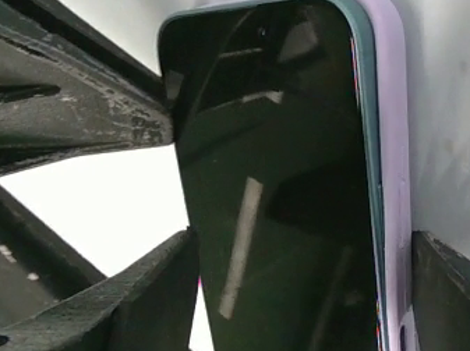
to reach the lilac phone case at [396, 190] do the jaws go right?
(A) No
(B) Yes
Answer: (B) Yes
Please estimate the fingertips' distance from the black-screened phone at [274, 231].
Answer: 9 millimetres
